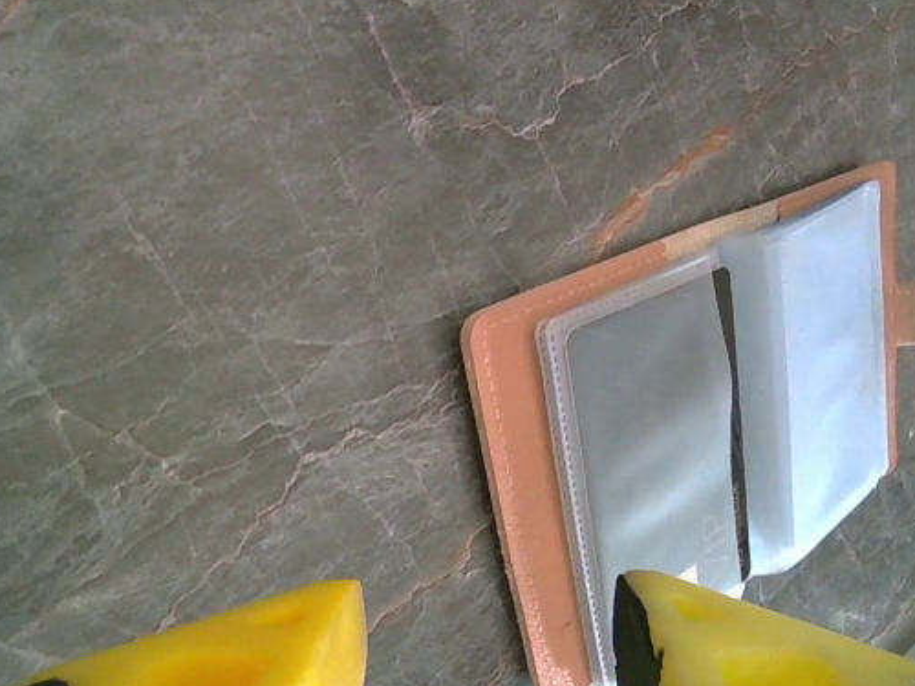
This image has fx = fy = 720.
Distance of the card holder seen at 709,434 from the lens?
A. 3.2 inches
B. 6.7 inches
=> B
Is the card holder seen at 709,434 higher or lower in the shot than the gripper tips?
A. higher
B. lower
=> A
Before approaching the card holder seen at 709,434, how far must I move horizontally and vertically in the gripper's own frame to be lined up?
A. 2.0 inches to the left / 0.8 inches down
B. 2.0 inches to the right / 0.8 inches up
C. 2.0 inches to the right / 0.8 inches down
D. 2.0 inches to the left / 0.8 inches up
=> C
